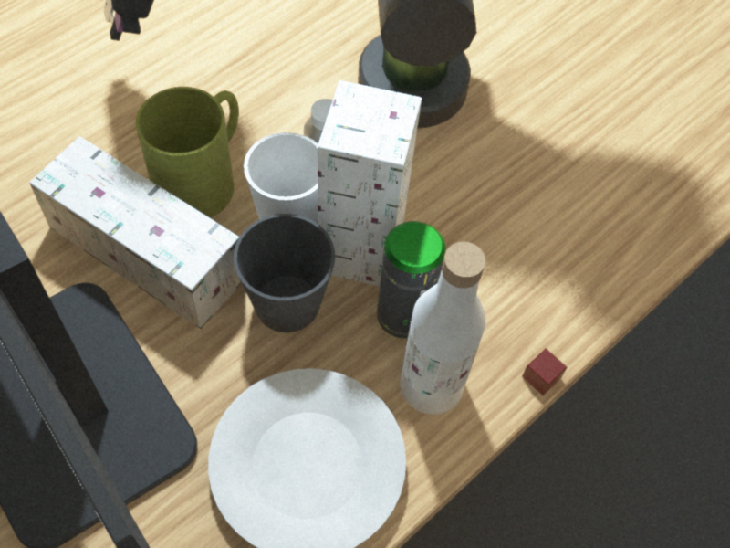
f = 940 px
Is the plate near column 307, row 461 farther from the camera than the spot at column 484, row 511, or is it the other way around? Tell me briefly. The spot at column 484, row 511 is farther.
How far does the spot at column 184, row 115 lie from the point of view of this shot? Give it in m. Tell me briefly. About 0.941 m from the camera.
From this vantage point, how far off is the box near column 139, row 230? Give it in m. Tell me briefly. Roughly 0.862 m.
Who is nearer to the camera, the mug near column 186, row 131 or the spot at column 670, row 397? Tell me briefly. Going with the mug near column 186, row 131.
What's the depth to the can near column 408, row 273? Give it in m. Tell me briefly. It's 0.796 m away.
